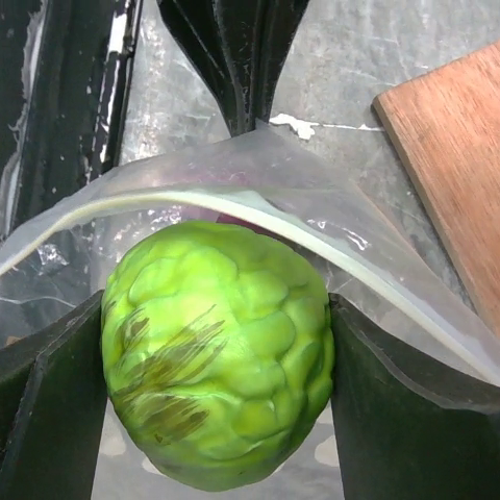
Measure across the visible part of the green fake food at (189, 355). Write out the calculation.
Actual size ~ 6.0 cm
Edge pixels: (102, 355), (334, 355)
Apparent size = 334 - 102 = 232 px
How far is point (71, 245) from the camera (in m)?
0.317
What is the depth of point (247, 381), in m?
0.100
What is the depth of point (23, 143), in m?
0.327
